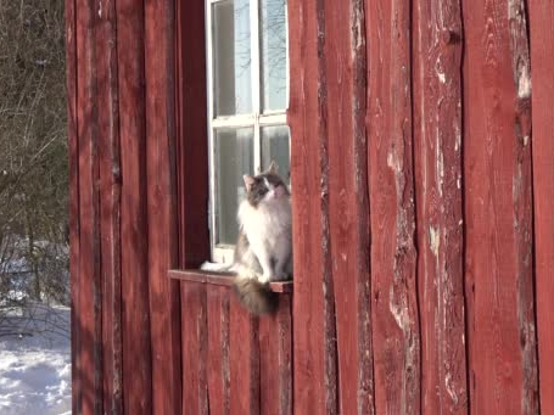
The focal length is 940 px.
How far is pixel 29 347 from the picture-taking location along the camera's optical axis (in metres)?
10.5

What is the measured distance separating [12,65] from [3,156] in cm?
128

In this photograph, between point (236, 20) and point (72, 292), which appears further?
point (72, 292)

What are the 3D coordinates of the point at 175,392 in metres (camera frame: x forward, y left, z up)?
(4.72, 0.51, -0.93)

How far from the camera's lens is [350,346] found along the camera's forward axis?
11.5ft

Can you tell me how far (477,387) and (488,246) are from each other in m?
0.44

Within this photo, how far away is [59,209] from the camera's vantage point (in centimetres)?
1247

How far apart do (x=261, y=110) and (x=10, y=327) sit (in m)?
7.90

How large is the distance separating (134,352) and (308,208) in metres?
1.86

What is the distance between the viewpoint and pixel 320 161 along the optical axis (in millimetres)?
3601

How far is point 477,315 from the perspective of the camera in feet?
9.49

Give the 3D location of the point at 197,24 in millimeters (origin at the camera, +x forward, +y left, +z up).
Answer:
(4669, 392, 906)

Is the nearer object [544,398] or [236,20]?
[544,398]

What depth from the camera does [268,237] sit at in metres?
3.94

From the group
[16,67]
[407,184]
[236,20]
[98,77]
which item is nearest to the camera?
[407,184]

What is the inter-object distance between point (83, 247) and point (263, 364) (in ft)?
6.81

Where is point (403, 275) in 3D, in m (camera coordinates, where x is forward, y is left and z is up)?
(3.20, -0.43, -0.23)

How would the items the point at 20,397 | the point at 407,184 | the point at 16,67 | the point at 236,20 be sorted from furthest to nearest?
the point at 16,67 > the point at 20,397 > the point at 236,20 > the point at 407,184

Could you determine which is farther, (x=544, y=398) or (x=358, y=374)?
(x=358, y=374)

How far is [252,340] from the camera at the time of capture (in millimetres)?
4070

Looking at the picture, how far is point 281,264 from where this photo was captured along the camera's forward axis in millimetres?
4015

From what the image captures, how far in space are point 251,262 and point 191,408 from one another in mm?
1014

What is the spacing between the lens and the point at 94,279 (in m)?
5.60
